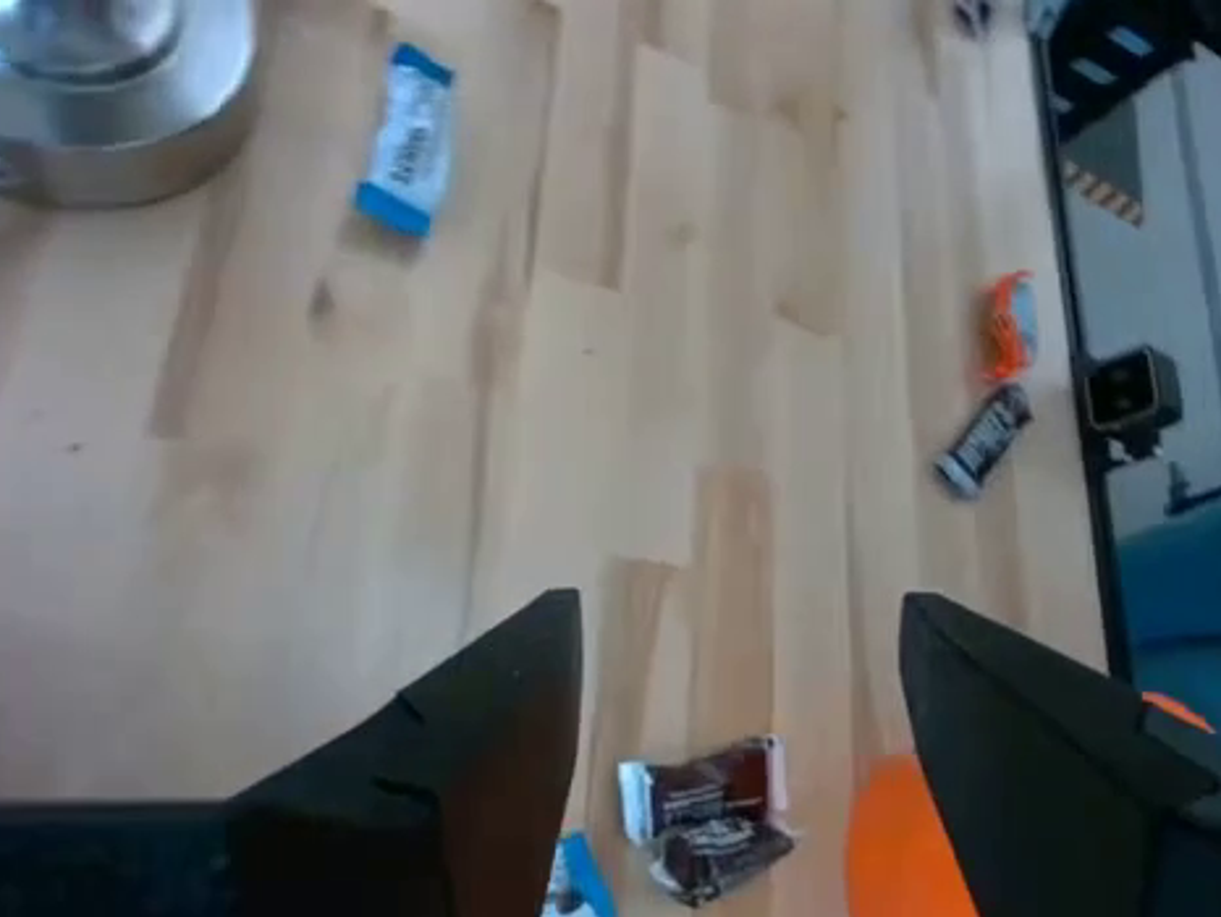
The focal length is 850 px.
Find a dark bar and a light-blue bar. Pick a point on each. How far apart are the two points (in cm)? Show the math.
Dark bar: at (706, 800), depth ~ 34.1 cm
Light-blue bar: at (407, 174), depth ~ 35.0 cm
Offset in the image plane ~ 28.4 cm
Depth offset = 35.0 - 34.1 = 0.9 cm
Total distance = sqrt(offset in the image plane**2 + depth offset**2) = sqrt(28.4**2 + 0.9**2) = 28.4 cm
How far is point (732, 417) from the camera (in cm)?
41.4
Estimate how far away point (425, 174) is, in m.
0.354
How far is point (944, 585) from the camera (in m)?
0.447
